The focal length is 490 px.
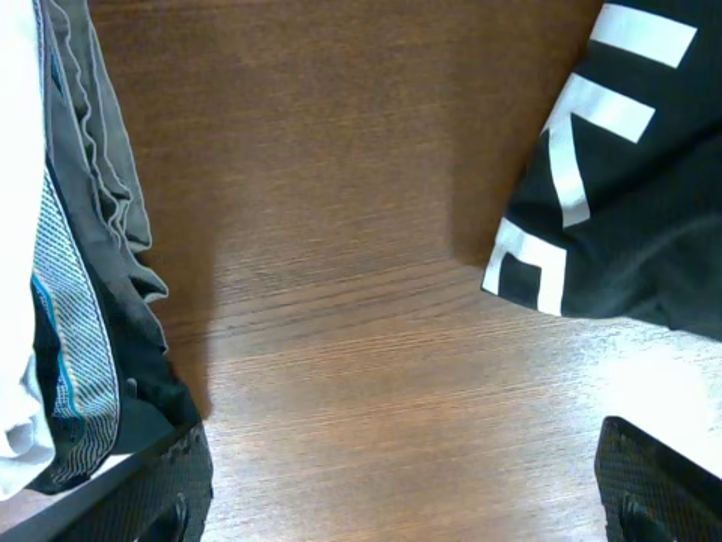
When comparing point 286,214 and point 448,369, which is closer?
point 286,214

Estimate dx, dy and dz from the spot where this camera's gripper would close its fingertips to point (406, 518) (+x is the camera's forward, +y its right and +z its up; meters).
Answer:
(0.251, 0.024, -0.143)

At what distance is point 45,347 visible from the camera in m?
0.21

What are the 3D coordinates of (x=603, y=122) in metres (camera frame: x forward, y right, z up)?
(0.223, 0.116, 0.071)

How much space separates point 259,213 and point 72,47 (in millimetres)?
104

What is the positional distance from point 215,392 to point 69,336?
0.11 m

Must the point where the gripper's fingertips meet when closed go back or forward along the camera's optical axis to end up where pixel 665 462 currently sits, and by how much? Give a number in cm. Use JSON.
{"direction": "back", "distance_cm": 2.6}

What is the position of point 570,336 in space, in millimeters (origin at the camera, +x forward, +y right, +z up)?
(288, 129, -40)

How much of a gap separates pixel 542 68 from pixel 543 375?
0.18 m

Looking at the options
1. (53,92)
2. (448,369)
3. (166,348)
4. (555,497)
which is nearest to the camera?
(53,92)

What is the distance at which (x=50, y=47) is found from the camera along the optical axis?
205 millimetres

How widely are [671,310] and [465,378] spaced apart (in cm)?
12.3

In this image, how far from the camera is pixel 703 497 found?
0.06m

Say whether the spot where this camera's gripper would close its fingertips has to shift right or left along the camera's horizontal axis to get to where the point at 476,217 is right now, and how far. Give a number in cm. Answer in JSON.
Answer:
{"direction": "right", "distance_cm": 5.4}

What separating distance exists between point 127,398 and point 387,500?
0.19 m

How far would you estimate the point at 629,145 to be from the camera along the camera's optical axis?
224 millimetres

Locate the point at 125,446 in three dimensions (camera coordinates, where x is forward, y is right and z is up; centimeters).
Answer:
(26.5, -12.1, -9.1)

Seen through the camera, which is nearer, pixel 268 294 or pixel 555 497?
pixel 268 294

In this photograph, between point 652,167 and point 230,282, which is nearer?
point 652,167

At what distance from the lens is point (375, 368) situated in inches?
11.66

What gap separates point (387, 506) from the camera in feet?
1.12

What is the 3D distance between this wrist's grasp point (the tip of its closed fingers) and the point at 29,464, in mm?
160

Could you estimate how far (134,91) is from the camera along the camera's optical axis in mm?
237

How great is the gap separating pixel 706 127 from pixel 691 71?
2.8 centimetres

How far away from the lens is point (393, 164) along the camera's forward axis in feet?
0.82

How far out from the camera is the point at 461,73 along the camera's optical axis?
0.23 metres

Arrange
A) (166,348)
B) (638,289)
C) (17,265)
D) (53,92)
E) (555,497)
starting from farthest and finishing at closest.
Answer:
(555,497)
(166,348)
(638,289)
(53,92)
(17,265)
